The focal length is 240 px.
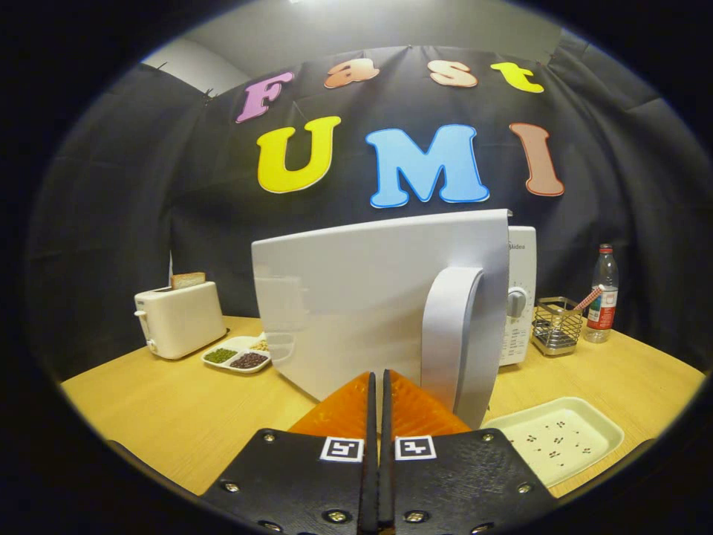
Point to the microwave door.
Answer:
(375,297)

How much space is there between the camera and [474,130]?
0.576 metres

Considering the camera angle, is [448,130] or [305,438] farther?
[448,130]

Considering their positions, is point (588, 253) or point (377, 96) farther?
point (377, 96)

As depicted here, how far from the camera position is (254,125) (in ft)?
2.455

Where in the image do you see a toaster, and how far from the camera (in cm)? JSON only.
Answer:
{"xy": [177, 320], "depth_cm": 40.1}

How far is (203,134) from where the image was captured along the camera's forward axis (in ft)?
2.586

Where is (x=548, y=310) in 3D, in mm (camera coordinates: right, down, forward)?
(312, 78, 302)

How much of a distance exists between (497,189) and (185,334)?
2.914 feet

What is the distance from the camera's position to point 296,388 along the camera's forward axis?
314mm

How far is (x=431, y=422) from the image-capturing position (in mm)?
78

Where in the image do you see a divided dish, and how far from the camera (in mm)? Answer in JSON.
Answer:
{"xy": [237, 357], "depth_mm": 409}

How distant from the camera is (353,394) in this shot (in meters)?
0.108

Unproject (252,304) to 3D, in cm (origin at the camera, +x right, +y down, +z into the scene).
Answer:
(-34.7, 13.4, 74.6)

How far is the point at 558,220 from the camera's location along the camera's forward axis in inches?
20.40

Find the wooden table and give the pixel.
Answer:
(160, 416)

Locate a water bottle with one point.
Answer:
[608, 295]

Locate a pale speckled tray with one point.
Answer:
(561, 438)

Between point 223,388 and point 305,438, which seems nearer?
point 305,438

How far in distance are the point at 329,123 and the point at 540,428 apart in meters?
0.973

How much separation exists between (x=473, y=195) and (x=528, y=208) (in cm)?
17.2

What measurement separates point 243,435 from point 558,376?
0.437 m

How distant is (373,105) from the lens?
2.141 ft
